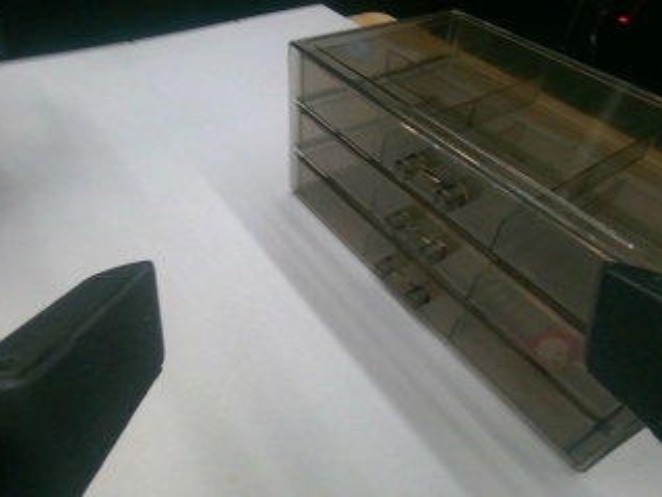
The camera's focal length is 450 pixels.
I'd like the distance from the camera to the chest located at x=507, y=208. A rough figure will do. 175 mm
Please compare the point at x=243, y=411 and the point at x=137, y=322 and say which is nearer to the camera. The point at x=137, y=322
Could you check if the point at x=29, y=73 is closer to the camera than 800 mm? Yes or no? Yes
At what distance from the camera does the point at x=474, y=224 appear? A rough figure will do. 191 mm
